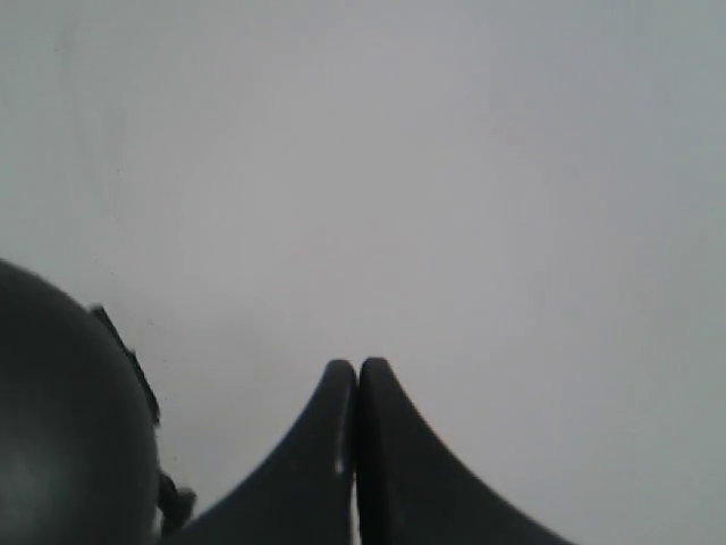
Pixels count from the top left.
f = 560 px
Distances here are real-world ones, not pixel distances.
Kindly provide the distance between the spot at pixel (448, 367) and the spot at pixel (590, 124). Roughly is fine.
12 in
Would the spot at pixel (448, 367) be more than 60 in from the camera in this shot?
No
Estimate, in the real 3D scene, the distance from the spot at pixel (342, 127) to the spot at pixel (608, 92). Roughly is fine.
11 in
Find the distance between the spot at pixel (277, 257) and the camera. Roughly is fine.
26 in
